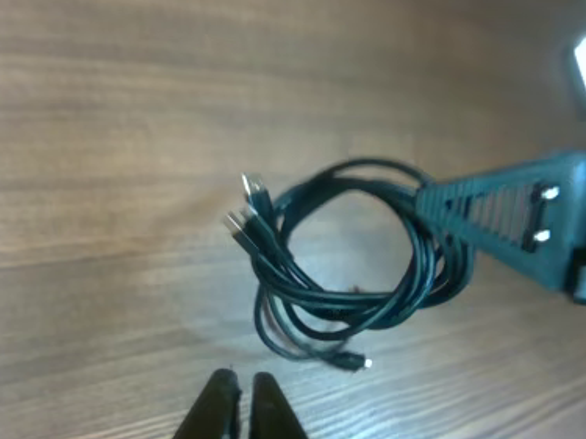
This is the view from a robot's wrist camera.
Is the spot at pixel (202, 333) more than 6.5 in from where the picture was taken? yes
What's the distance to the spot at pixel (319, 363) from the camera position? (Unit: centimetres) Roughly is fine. 47 cm
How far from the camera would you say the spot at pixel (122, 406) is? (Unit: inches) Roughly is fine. 14 in
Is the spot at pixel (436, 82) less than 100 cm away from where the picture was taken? yes
